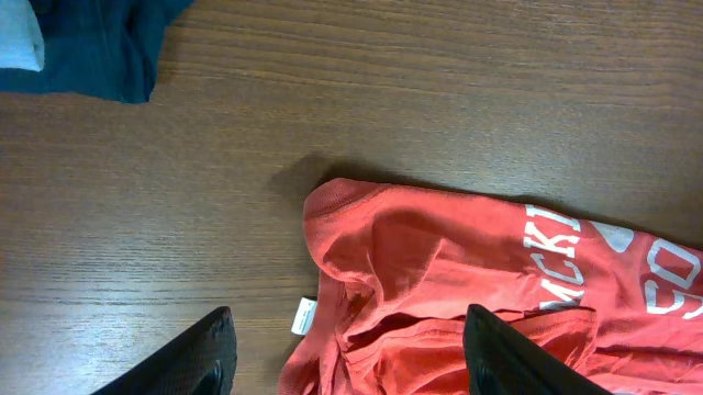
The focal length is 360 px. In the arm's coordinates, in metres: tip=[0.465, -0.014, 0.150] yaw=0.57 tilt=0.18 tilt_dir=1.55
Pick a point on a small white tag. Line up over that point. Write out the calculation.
Small white tag: at (309, 305)
Going straight down, the gripper lands at: (329, 182)
Error right in the image ~ -0.016 m
Error up in the image ~ -0.101 m
Image right, in the arm's axes = (cos(yaw), sin(yaw)) = (cos(0.57), sin(0.57)) = (0.842, 0.540)
Image up, in the arm's axes = (-sin(yaw), cos(yaw)) = (-0.540, 0.842)
Move = error right * image right + error up * image up = -0.016 * (0.842, 0.540) + (-0.101) * (-0.540, 0.842) = (0.041, -0.094) m
New position = tip + move = (0.465, -0.014) + (0.041, -0.094) = (0.506, -0.108) m
Distance to move = sqrt(0.041**2 + (-0.094)**2) = 0.103 m
Lined up before the move (within 0.02 m)? 0.103 >= 0.02, so no
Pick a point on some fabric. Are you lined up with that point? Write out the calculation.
Fabric: at (421, 251)
Going straight down, the gripper lands at: (329, 182)
Error right in the image ~ 0.060 m
Error up in the image ~ -0.044 m
Image right, in the arm's axes = (cos(yaw), sin(yaw)) = (cos(0.57), sin(0.57)) = (0.842, 0.540)
Image up, in the arm's axes = (-sin(yaw), cos(yaw)) = (-0.540, 0.842)
Move = error right * image right + error up * image up = 0.060 * (0.842, 0.540) + (-0.044) * (-0.540, 0.842) = (0.074, -0.005) m
New position = tip + move = (0.465, -0.014) + (0.074, -0.005) = (0.539, -0.019) m
Distance to move = sqrt(0.074**2 + (-0.005)**2) = 0.074 m
Lined up (within 0.02 m)? 0.074 >= 0.02, so no
